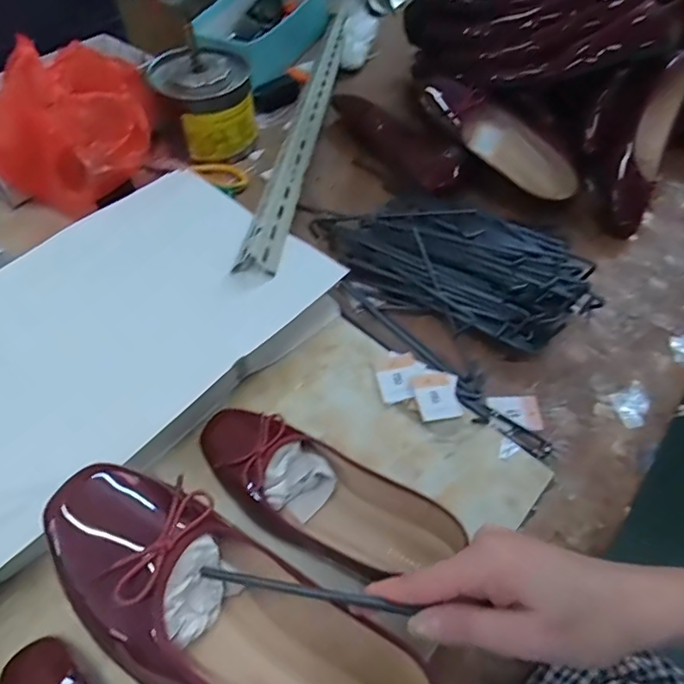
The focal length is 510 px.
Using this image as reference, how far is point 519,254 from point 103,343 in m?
0.46

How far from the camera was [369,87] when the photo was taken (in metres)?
0.93

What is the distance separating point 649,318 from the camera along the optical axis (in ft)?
2.04

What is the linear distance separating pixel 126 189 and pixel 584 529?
0.67m

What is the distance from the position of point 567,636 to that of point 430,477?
23.7 cm

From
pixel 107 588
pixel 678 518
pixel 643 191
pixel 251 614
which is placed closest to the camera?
pixel 107 588

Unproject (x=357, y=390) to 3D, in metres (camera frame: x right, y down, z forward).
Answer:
(0.016, 0.051, 0.534)

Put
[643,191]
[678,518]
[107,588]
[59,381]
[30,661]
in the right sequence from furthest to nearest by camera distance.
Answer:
[678,518]
[643,191]
[59,381]
[30,661]
[107,588]

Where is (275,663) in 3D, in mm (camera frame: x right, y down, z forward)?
(-40, 193, 305)

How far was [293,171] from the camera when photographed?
2.098 feet

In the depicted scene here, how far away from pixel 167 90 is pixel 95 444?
499mm

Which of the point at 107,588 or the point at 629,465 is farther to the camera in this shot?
the point at 629,465

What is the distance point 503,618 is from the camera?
0.25 meters

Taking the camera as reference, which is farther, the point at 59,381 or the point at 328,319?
the point at 328,319

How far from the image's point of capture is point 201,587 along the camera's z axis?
0.29m

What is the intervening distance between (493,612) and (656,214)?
672mm

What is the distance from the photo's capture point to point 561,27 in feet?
2.19

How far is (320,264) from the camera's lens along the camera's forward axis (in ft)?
1.80

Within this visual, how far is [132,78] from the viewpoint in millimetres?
644

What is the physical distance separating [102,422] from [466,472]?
347 millimetres

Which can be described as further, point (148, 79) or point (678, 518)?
point (678, 518)

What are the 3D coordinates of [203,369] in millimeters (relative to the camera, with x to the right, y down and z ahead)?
(-140, 27, 514)

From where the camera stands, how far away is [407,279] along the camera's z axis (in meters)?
0.60
